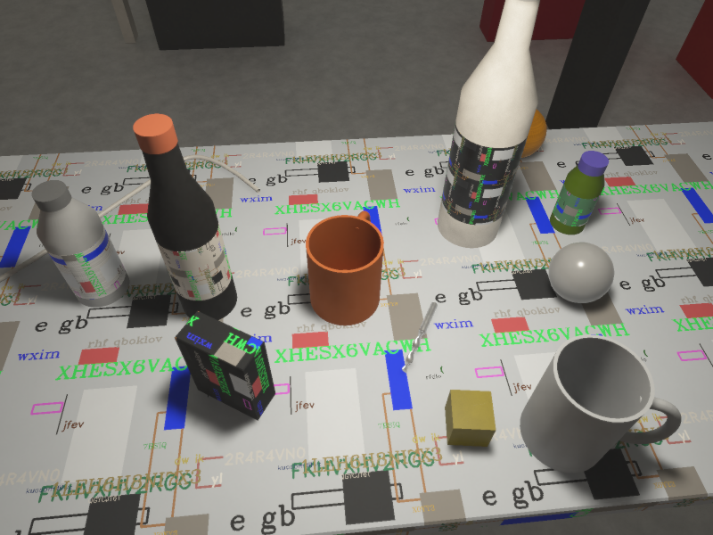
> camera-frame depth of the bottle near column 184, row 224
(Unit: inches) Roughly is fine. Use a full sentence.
The bottle near column 184, row 224 has a depth from the camera of 19 inches.
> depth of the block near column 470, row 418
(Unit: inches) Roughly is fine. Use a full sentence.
The block near column 470, row 418 has a depth from the camera of 19 inches.
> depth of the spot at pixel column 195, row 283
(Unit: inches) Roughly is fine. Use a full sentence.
The spot at pixel column 195, row 283 has a depth from the camera of 21 inches.
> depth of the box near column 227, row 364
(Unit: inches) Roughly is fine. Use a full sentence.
The box near column 227, row 364 has a depth from the camera of 17 inches.
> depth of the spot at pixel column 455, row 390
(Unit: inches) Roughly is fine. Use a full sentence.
The spot at pixel column 455, row 390 has a depth from the camera of 19 inches.
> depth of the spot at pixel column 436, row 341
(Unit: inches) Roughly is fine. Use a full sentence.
The spot at pixel column 436, row 341 has a depth from the camera of 22 inches.
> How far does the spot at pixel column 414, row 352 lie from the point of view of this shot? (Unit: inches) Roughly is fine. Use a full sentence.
From where the picture was taken, the spot at pixel column 414, row 352 is about 22 inches away.
